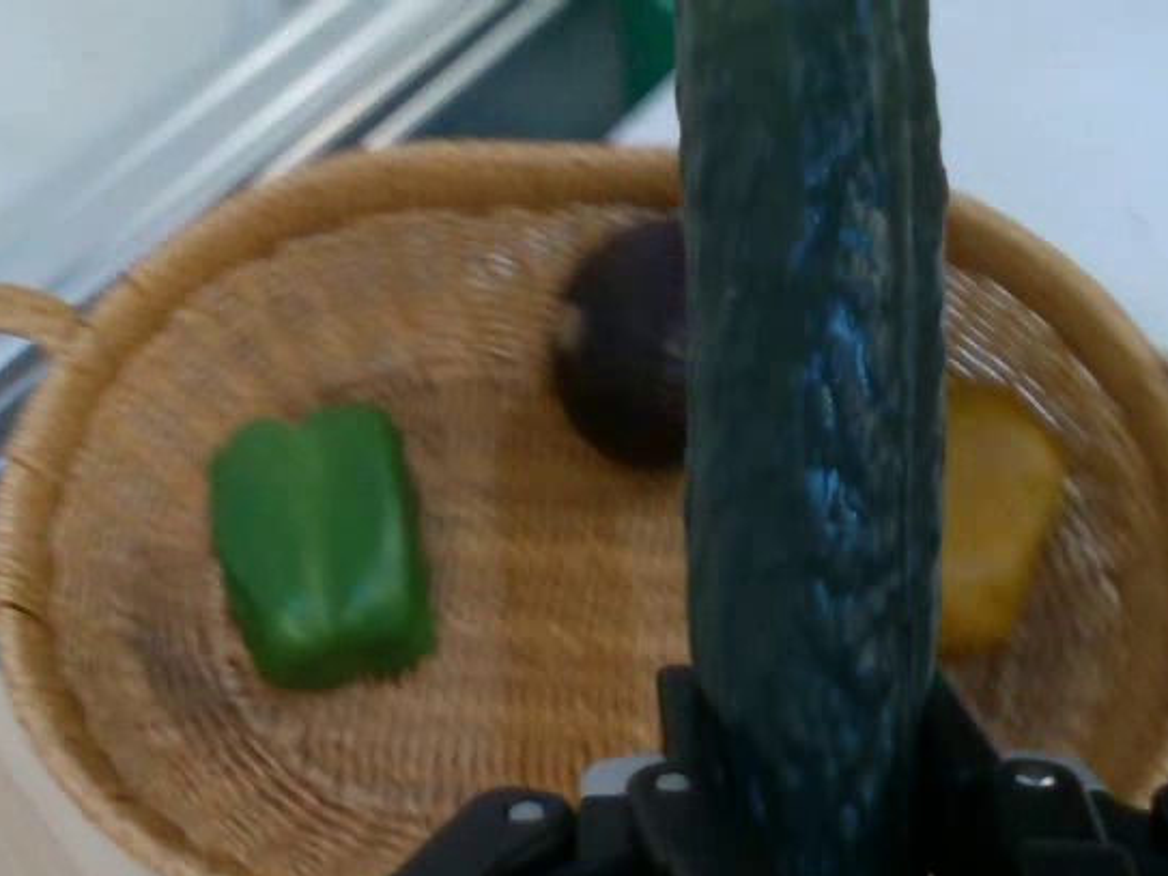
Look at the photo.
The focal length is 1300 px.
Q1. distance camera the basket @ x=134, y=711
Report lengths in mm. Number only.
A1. 407

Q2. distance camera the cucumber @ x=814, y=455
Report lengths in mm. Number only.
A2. 151

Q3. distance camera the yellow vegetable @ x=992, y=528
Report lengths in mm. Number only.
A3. 387

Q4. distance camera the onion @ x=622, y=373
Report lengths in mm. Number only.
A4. 409

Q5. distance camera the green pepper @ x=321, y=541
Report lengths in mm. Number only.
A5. 388

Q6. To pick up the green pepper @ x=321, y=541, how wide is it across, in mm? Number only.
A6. 60

